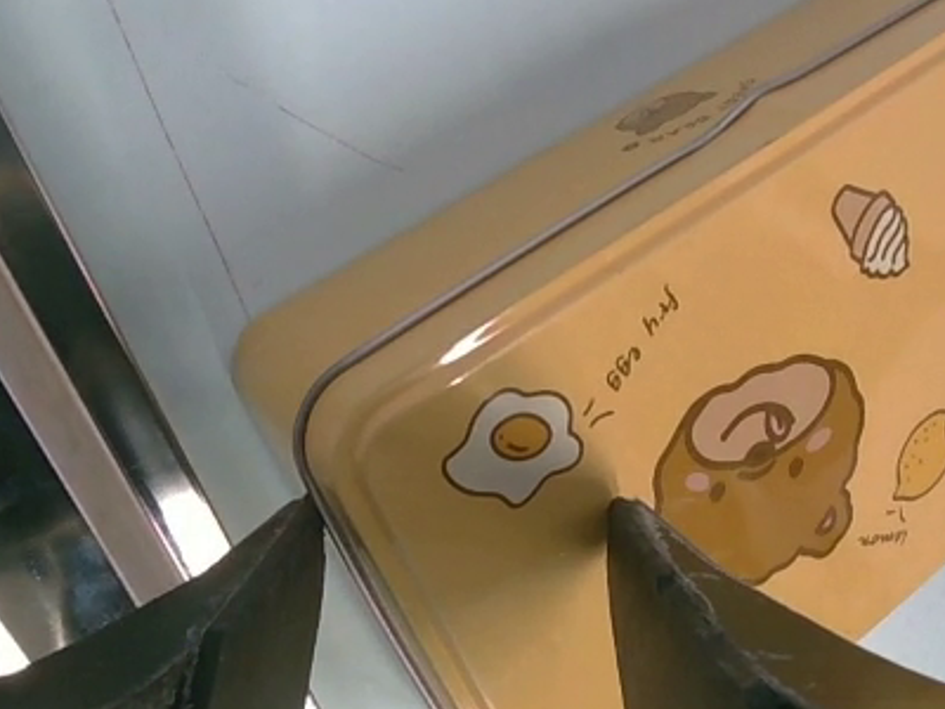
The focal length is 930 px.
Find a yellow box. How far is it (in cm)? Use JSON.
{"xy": [809, 306], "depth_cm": 15.9}
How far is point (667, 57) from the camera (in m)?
0.19
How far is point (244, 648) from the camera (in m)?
0.10
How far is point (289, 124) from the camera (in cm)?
16.0
